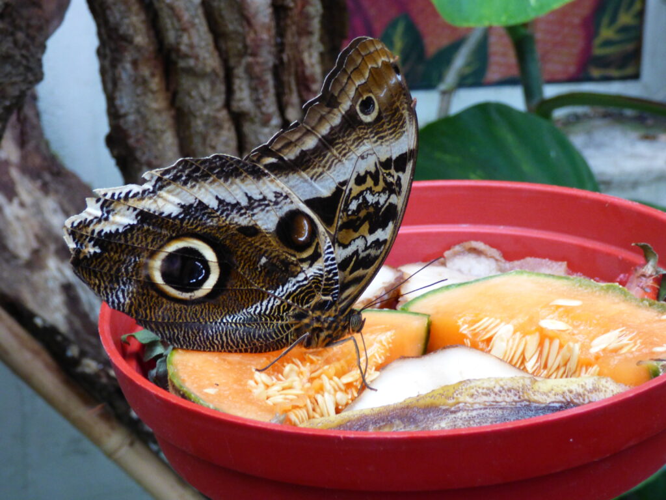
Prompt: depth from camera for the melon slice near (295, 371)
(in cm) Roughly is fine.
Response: 31

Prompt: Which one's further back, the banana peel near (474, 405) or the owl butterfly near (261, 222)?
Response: owl butterfly

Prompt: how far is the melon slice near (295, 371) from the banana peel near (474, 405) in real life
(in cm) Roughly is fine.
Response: 7

